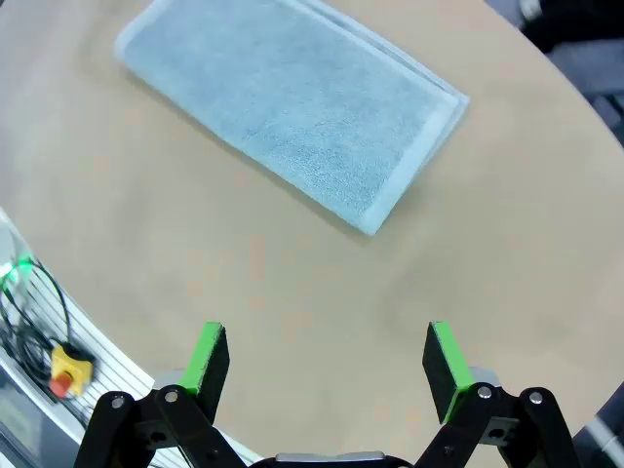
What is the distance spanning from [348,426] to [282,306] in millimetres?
171

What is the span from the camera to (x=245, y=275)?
14.36 inches

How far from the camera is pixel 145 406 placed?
9.1cm

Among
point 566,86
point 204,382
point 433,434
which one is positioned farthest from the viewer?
point 433,434

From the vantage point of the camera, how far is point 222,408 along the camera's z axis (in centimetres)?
39.7

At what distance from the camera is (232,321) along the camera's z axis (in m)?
0.375

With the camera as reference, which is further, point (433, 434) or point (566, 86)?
point (433, 434)

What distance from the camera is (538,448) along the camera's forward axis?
6.7 centimetres

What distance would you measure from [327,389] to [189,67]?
15.23 inches

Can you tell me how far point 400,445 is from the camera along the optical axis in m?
0.380

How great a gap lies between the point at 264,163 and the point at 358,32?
165 mm

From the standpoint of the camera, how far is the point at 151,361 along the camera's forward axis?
39.8 centimetres

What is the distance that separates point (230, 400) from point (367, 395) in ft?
0.538

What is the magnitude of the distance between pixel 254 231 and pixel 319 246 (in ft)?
0.220

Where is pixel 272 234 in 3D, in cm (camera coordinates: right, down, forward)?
(-4.2, -0.7, 35.5)

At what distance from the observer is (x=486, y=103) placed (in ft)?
1.022

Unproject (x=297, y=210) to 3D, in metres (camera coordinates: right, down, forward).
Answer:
(-0.016, -0.031, 0.348)

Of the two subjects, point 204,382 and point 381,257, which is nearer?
point 204,382

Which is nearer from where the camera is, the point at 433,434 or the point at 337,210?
the point at 337,210

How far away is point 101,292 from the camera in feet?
1.282

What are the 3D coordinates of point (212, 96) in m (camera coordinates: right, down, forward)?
(-0.106, -0.151, 0.336)

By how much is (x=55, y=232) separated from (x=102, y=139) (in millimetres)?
148

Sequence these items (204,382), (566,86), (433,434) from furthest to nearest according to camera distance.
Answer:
(433,434), (566,86), (204,382)
